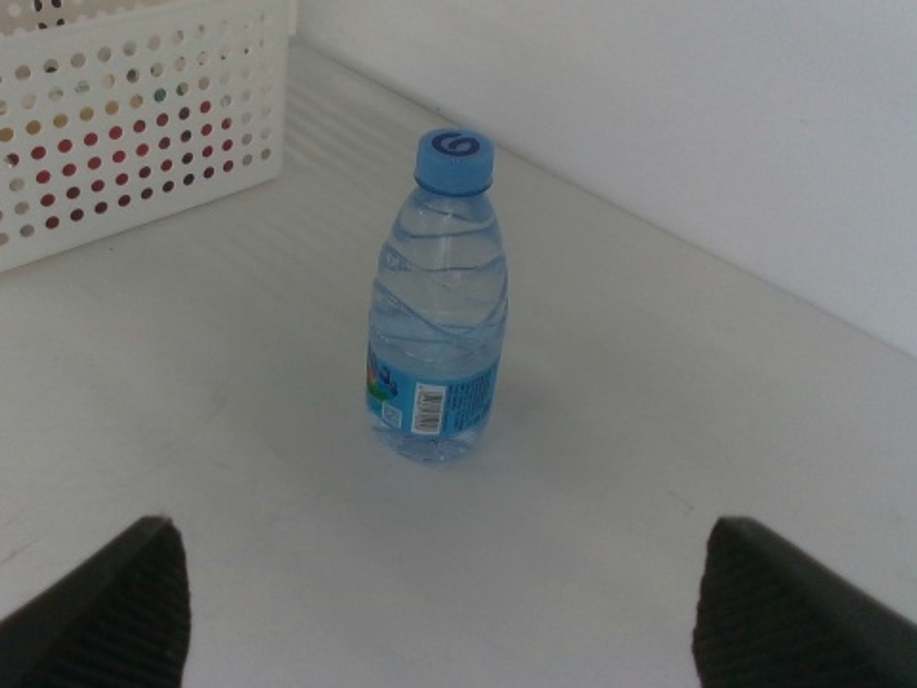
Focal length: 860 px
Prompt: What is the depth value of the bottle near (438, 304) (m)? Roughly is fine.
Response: 0.37

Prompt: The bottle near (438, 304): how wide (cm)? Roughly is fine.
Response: 6

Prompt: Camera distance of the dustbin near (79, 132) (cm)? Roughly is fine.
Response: 50

